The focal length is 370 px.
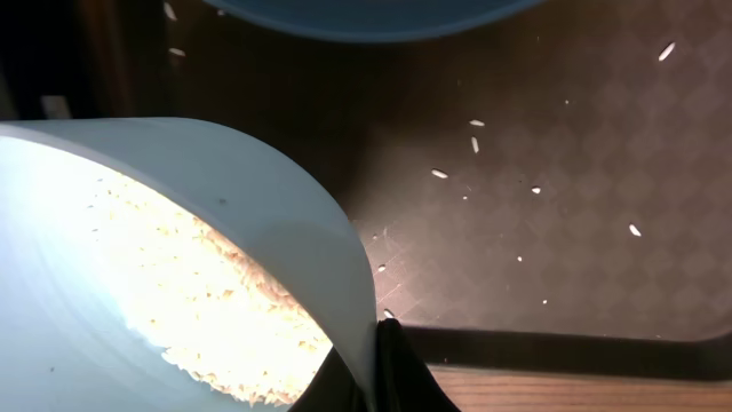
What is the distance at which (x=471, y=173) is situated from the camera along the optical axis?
0.158 metres

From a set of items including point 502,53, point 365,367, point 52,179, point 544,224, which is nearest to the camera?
point 365,367

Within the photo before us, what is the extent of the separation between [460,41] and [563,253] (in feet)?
0.336

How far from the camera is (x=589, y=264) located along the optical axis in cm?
16.7

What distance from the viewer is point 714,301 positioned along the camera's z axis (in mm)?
169

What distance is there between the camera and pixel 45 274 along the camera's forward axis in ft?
0.334

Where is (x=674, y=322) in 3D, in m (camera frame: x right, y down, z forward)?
(0.144, 0.055, 0.174)

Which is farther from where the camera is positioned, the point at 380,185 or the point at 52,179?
the point at 380,185

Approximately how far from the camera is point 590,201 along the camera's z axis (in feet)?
0.519

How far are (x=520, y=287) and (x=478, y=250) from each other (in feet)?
0.093

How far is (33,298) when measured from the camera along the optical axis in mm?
100

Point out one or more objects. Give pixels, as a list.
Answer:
- white bowl (172, 229)

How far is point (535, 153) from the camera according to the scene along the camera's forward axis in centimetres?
15.4

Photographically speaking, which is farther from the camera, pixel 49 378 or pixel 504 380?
pixel 504 380

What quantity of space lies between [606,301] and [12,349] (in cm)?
21.9

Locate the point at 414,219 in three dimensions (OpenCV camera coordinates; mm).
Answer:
(20, 6, 166)

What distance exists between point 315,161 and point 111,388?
106 millimetres

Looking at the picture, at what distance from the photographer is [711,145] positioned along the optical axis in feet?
0.483
